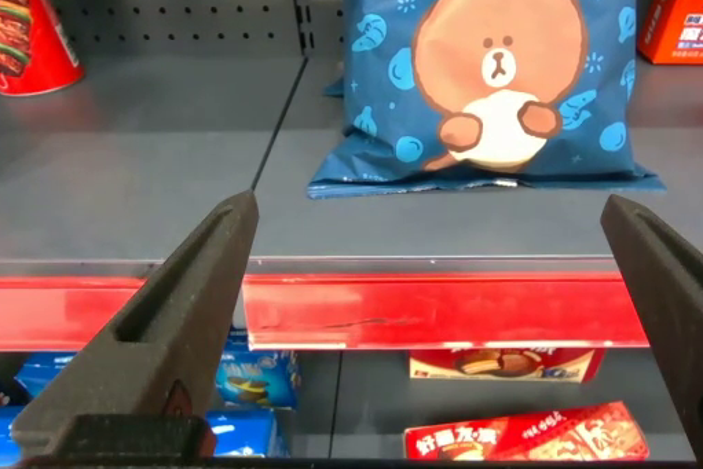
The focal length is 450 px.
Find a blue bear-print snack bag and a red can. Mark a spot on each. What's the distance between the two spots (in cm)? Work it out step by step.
Blue bear-print snack bag: at (490, 55), depth: about 25.6 cm
Red can: at (15, 37), depth: about 35.6 cm
Offset in the image plane: about 36.2 cm
Depth offset = 35.6 - 25.6 = 10.0 cm
Distance = sqrt(offset in the image plane^2 + depth offset^2) = sqrt(36.2^2 + 10.0^2) = 37.6 cm
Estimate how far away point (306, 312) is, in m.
0.237
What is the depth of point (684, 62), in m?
0.420
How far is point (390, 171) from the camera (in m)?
0.276
